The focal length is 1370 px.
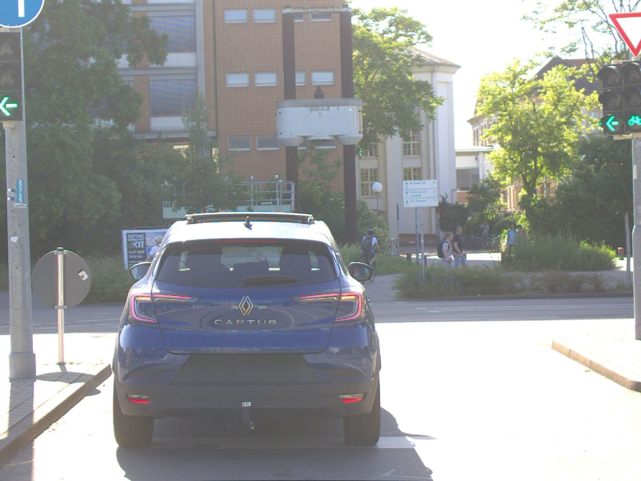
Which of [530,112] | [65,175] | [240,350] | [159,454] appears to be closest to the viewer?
[240,350]

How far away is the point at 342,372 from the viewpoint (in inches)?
335

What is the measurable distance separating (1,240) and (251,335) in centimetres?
4894

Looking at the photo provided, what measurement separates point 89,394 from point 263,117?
6691 centimetres

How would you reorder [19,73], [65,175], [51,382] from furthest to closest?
[65,175] → [19,73] → [51,382]

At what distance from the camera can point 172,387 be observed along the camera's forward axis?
8.39 meters

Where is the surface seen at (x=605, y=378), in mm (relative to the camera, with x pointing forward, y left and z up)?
(13234, -2742, -1314)

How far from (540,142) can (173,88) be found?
2085 centimetres

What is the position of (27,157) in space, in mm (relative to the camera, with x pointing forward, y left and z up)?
(50782, 10880, 3054)

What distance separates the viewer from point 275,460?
29.2 feet

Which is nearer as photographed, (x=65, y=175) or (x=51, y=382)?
(x=51, y=382)

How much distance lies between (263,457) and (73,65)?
45863mm

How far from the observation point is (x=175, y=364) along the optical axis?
8459 mm

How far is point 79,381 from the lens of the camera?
12345 millimetres

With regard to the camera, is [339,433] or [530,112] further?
[530,112]

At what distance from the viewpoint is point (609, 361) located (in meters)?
14.0

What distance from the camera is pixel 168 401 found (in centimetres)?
843

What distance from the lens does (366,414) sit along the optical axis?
8585 millimetres

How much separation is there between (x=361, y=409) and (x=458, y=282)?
3032 centimetres

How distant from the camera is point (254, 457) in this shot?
8.97 metres

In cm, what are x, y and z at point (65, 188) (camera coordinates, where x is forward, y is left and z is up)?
(5188, 968, 195)

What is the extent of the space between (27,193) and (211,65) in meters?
28.3

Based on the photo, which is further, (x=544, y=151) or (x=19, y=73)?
(x=544, y=151)
